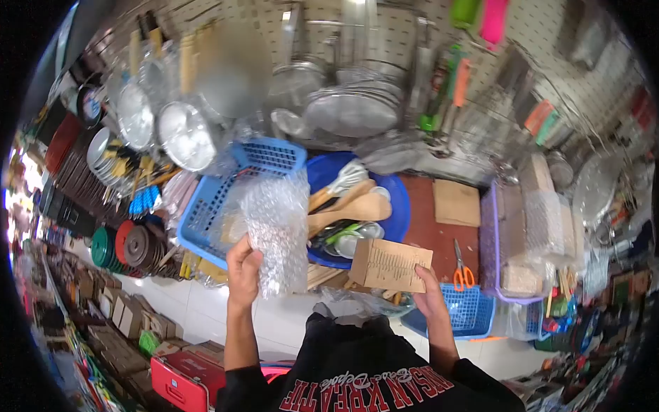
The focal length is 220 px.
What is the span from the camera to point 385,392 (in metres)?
0.198

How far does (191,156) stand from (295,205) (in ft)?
1.198

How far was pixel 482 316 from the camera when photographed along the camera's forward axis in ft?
2.714

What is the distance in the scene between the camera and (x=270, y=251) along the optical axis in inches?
10.06

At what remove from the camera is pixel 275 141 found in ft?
2.173

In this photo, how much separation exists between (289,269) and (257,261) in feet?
0.138

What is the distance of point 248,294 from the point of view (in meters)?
0.251

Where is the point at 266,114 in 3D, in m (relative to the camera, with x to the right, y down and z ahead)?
(-0.165, -0.237, 0.511)

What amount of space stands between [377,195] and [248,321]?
488 mm

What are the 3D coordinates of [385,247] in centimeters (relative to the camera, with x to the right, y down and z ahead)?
(9.4, 7.0, 35.1)

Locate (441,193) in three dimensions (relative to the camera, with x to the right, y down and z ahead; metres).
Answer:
(0.415, -0.048, 0.727)

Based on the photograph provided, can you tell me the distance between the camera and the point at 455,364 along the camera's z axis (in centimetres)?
29.2

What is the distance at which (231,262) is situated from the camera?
0.844 ft

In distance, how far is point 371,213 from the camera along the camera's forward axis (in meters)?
0.617

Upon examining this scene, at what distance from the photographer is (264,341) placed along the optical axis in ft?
4.283

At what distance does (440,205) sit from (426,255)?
1.380ft

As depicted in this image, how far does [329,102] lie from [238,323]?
15.00 inches
